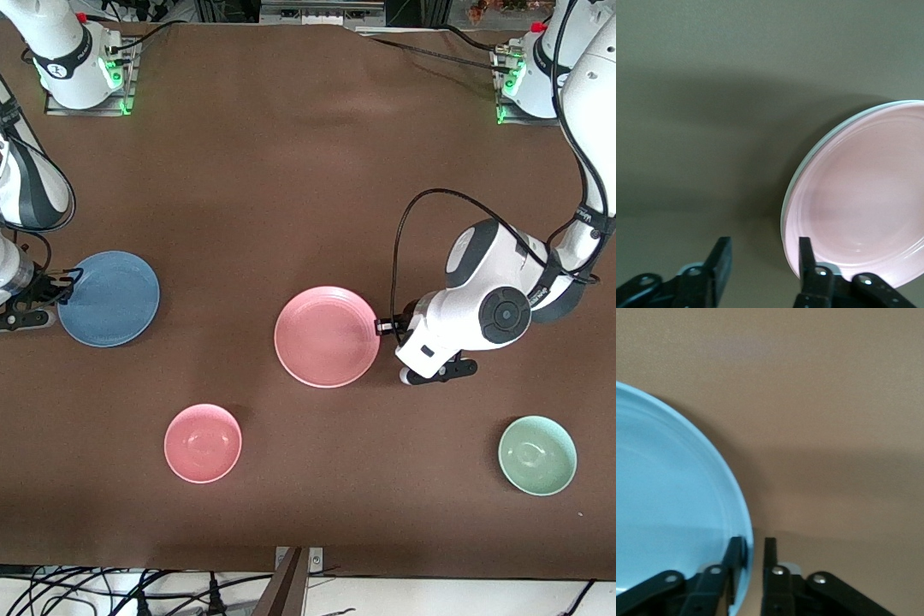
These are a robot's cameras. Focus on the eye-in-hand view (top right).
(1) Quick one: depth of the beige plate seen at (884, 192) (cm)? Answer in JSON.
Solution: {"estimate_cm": 23.1}
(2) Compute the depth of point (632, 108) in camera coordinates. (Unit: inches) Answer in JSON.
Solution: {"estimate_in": 6.9}
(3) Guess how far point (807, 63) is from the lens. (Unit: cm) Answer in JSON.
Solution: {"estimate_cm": 18.4}
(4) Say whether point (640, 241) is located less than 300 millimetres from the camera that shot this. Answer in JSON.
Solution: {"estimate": true}
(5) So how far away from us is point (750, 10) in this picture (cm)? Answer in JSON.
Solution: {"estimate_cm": 16.5}
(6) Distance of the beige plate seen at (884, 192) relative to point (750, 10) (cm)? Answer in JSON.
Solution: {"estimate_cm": 19.1}
